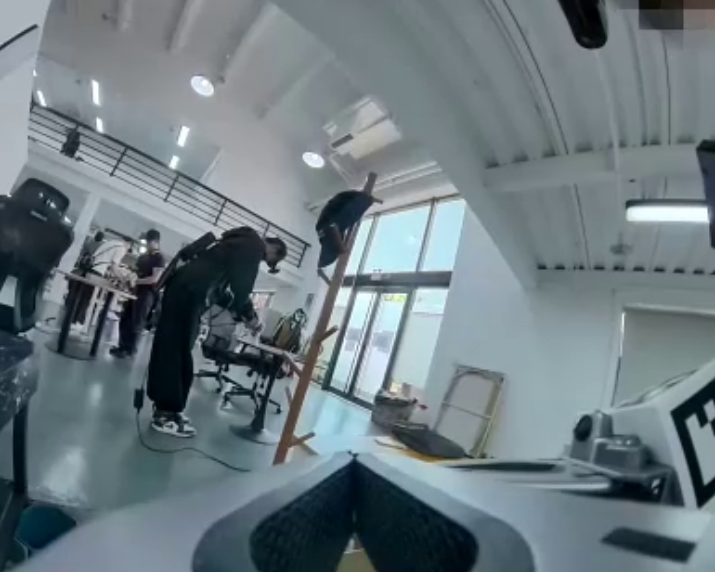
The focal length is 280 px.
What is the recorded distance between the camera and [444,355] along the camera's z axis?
12.649 feet

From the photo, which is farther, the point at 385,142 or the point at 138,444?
the point at 385,142

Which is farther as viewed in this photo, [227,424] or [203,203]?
[203,203]

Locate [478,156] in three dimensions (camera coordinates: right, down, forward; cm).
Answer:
(95.3, -103.8, 206.8)

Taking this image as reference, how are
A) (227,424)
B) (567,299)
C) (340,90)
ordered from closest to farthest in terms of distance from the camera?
1. (227,424)
2. (567,299)
3. (340,90)

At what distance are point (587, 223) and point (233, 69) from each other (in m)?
6.259

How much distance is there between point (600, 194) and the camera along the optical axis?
6.047ft

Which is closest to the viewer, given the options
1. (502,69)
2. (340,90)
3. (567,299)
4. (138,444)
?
(138,444)

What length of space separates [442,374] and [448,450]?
2.620 metres

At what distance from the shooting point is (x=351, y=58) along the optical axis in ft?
4.504

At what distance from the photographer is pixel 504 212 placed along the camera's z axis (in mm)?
2460

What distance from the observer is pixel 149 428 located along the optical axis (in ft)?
4.523

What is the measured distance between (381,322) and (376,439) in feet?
13.319

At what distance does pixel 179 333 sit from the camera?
1.518m

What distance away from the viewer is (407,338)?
4832mm

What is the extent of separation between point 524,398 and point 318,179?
6460 millimetres

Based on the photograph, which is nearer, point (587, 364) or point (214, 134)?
point (587, 364)

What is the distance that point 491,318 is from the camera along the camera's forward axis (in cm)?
358.3

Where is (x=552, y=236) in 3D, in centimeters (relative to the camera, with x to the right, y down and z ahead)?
(204.7, -55.4, 263.8)

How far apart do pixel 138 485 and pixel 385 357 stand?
443.6cm

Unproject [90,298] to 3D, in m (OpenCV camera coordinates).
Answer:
(-3.405, 0.071, 2.760)

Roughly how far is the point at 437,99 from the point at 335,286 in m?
1.626

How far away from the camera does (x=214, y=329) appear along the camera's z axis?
304.8 cm
